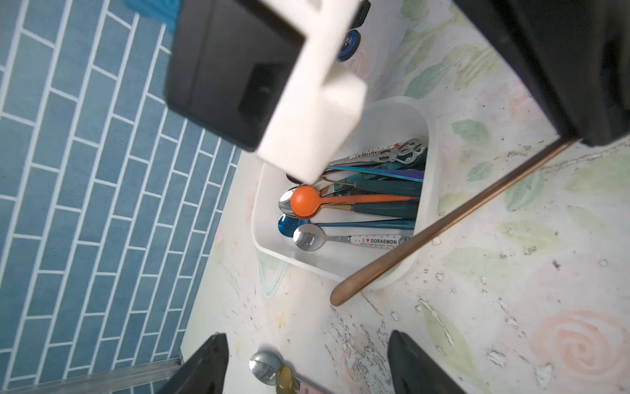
In the image from the wrist camera, what shift lines the gripper up on the storage box at pixel column 433, row 153? Answer: 9.5 centimeters right and 4.7 centimeters up.
How far must the jaws travel forward to reach the level of the storage box at pixel column 433, row 153? Answer: 10.4 centimeters.
